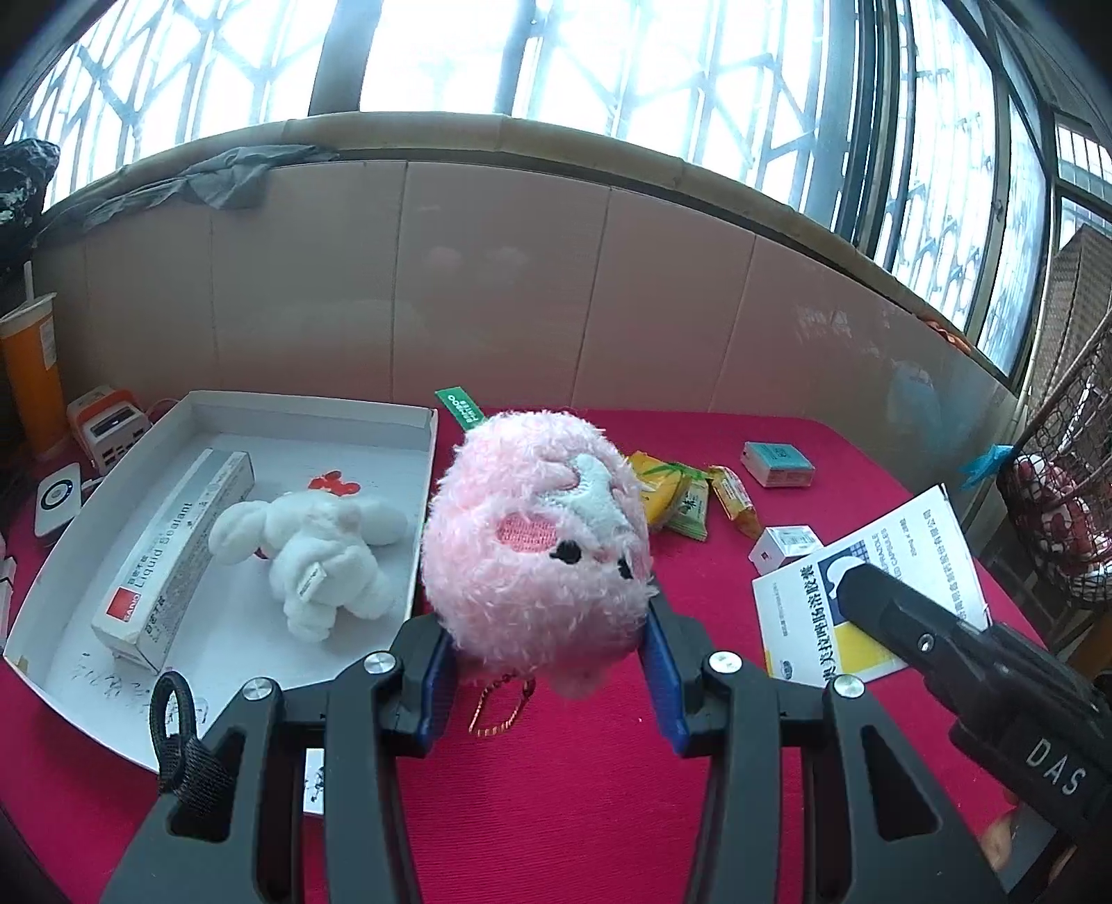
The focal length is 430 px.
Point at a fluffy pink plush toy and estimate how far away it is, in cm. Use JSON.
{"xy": [534, 563], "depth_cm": 8.4}
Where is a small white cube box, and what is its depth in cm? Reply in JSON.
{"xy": [778, 547], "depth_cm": 28.0}
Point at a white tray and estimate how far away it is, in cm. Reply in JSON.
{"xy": [233, 635], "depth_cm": 17.5}
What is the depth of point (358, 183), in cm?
29.3
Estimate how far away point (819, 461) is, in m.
0.48
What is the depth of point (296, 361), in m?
0.37
